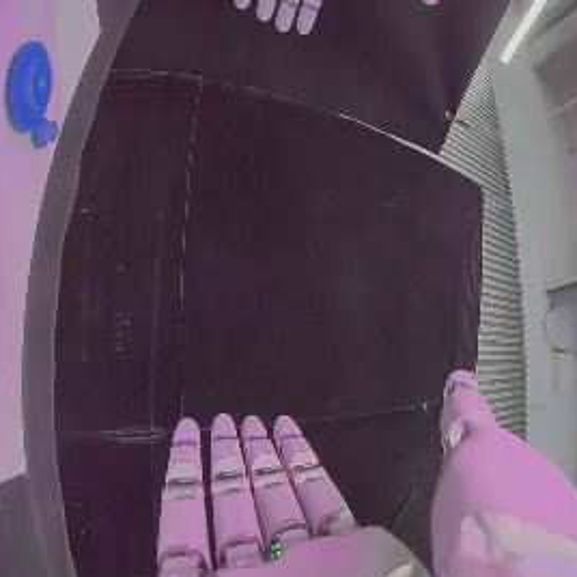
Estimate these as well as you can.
The point at column 526, row 67 appears at a camera distance of 1.708 m.
From the look of it, the point at column 158, row 153 is 0.696 m from the camera.
Looking through the camera, the point at column 444, row 220 is about 0.978 m away.
